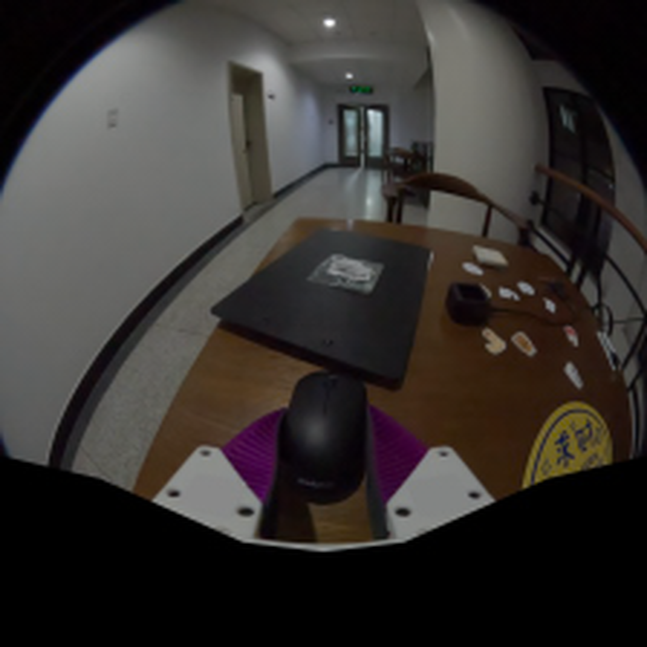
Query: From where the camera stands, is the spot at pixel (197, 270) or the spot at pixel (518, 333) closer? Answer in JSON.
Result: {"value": "spot at pixel (518, 333)"}
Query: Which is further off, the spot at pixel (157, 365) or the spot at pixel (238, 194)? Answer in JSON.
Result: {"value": "spot at pixel (238, 194)"}
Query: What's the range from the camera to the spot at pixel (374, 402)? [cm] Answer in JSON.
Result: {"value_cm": 21.3}
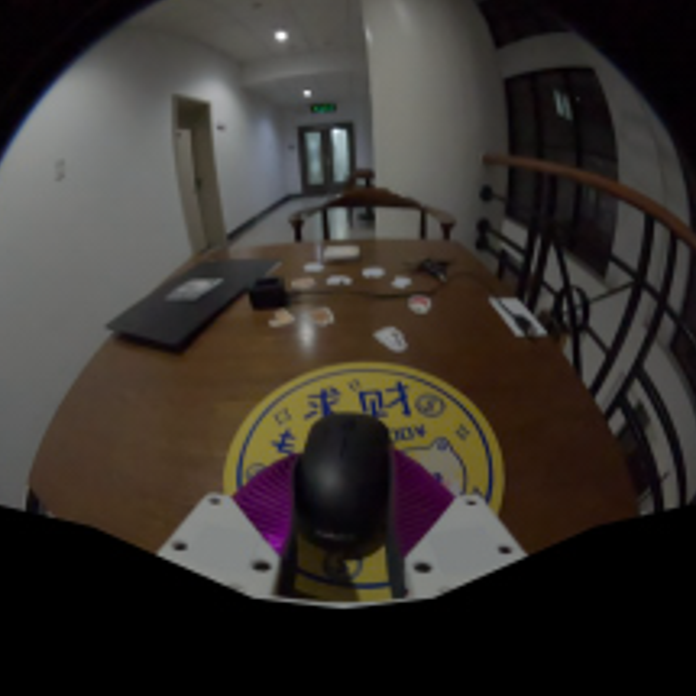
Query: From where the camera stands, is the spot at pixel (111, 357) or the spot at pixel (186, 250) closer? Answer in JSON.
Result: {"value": "spot at pixel (111, 357)"}
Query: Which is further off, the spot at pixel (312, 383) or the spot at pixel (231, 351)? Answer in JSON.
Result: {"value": "spot at pixel (231, 351)"}
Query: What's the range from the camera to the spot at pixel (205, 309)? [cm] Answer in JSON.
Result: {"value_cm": 38.8}
